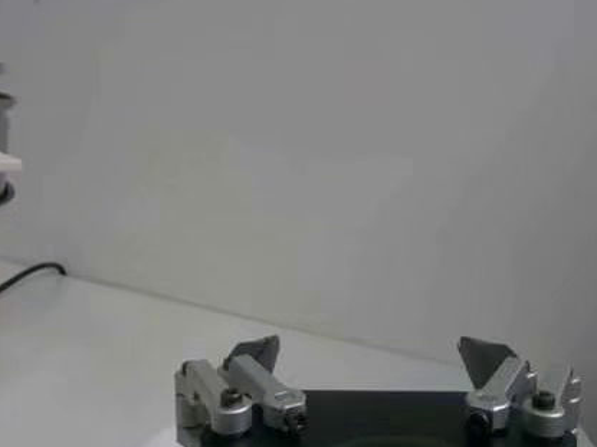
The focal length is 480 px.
Please report the distance between the lens and the spot at pixel (256, 219).
Answer:
57.8 cm
The spot at pixel (436, 125) — depth?
Answer:
51.3 cm
The spot at pixel (543, 186) vs the spot at pixel (322, 322), which is nearer the lens?
Answer:
the spot at pixel (543, 186)
Tell me how far into the scene the spot at pixel (2, 40) sits, measured from the camera.
Answer:
61.4 cm
Could you check if the spot at pixel (439, 236) is closer to the camera than 92 cm?
Answer:
yes
Tell me how far into the scene the spot at pixel (412, 117) sits, measured from the camera.
Answer:
51.8 cm
